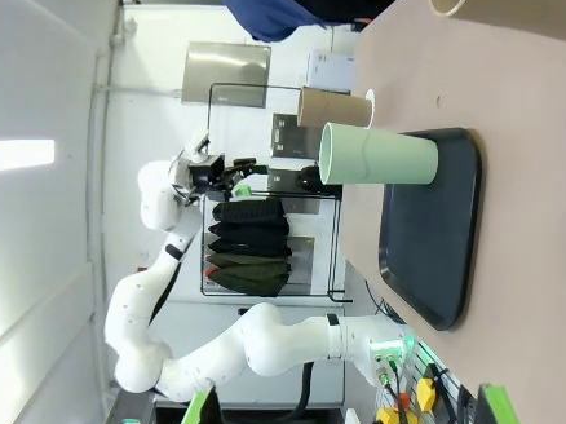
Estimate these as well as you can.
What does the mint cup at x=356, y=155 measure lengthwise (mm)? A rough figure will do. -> Along its longest axis, the mint cup at x=356, y=155 measures 167 millimeters.
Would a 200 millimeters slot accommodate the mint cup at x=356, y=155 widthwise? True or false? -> True
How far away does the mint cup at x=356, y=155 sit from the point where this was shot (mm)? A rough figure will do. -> Looking through the camera, the mint cup at x=356, y=155 is about 604 millimeters away.
